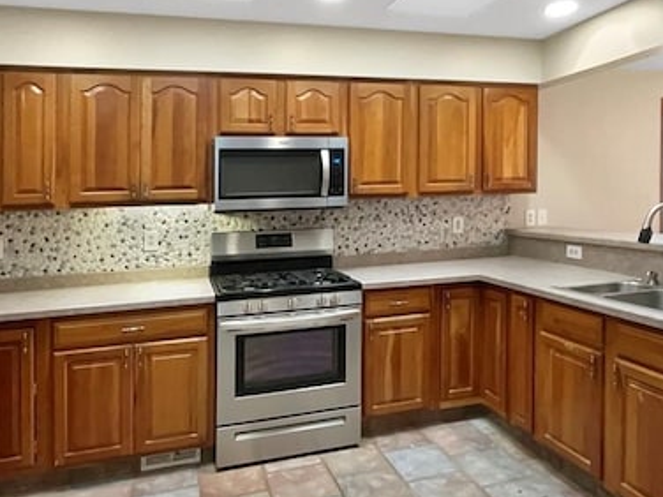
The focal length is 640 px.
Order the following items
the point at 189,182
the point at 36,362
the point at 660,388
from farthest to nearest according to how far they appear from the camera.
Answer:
1. the point at 189,182
2. the point at 36,362
3. the point at 660,388

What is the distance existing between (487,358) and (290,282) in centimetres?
125

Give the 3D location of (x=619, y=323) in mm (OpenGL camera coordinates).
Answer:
(1188, -310, -2588)

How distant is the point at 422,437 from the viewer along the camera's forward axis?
3605 millimetres

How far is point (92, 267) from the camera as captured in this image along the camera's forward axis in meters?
3.65

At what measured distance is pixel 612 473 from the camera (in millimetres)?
2603

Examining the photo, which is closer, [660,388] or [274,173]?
[660,388]

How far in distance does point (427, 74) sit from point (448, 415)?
2080 mm

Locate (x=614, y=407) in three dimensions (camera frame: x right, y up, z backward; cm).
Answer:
(119, -67, -261)

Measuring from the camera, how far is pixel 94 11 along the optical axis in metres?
3.41

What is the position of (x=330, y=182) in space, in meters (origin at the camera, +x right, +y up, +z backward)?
(0.00, 0.36, -3.66)

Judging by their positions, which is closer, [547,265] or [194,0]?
[194,0]

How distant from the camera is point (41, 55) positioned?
334cm

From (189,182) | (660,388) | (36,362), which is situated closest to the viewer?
(660,388)

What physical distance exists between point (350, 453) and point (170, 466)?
949 mm

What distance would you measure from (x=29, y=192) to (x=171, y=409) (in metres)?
1.29

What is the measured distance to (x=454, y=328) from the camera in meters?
3.74

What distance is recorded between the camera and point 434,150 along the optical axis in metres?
4.00

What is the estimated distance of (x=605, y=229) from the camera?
467 centimetres

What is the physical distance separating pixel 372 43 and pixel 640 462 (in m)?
2.69

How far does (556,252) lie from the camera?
410cm

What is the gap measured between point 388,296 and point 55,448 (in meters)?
1.86
